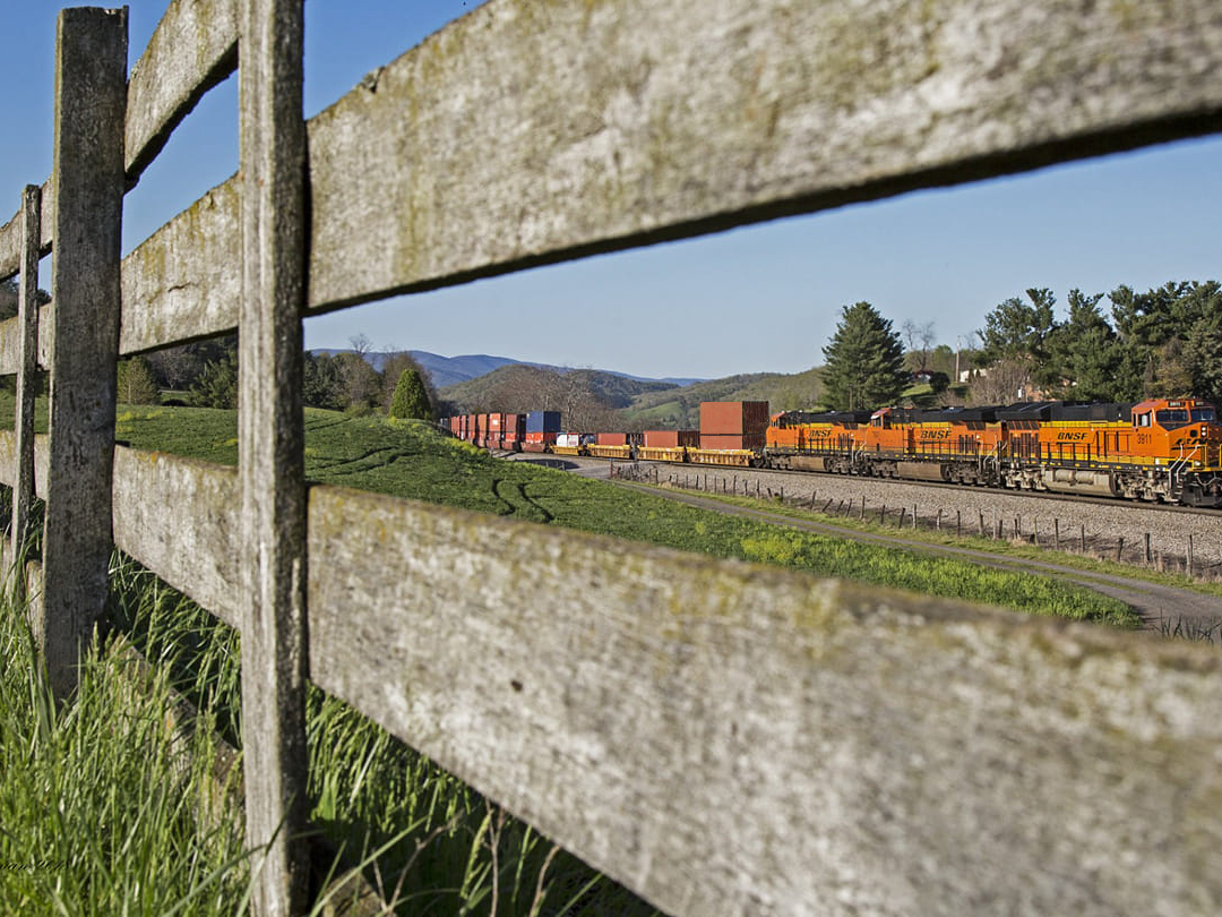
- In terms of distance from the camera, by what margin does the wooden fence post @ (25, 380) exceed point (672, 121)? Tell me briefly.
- 0.93 m farther.
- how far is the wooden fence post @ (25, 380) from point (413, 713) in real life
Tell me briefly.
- roughly 1.83 m
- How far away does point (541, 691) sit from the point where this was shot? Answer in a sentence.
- It's roughly 2.69 m from the lens.
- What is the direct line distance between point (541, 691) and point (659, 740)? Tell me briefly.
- Just about 0.31 m.
